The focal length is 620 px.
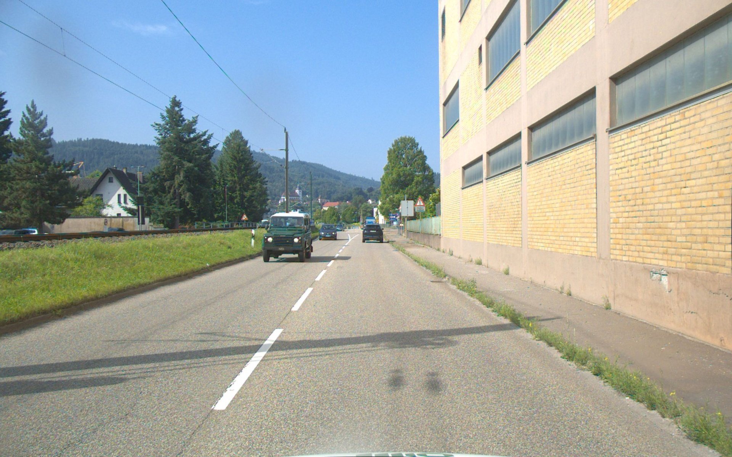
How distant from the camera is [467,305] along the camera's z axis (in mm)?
11934

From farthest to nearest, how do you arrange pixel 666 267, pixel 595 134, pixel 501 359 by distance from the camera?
pixel 595 134 → pixel 666 267 → pixel 501 359

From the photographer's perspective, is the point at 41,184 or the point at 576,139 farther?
the point at 41,184

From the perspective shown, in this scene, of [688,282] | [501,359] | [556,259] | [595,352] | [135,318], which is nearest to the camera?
[595,352]

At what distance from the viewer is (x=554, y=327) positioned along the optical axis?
29.4 feet

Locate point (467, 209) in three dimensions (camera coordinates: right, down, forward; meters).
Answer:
(3.91, -0.60, 25.17)

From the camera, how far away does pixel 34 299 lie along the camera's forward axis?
9.87m

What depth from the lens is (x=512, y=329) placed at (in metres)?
9.31

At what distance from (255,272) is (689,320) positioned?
13.9 m

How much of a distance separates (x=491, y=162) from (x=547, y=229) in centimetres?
719

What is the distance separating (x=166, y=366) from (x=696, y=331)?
6.46 m

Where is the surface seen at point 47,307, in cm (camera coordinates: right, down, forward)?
(-518, 127, 983)

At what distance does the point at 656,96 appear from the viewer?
9.18m

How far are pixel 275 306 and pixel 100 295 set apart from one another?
3397 millimetres

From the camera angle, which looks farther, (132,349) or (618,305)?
(618,305)

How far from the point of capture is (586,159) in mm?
11631

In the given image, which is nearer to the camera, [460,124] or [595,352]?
[595,352]

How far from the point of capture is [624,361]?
20.9 feet

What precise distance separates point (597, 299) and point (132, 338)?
25.9ft

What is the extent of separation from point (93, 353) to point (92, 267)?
7.38 meters

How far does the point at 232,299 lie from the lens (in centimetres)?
1252

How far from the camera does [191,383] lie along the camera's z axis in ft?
19.4

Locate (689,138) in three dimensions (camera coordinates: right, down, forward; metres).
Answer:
(4.09, -1.06, 7.93)
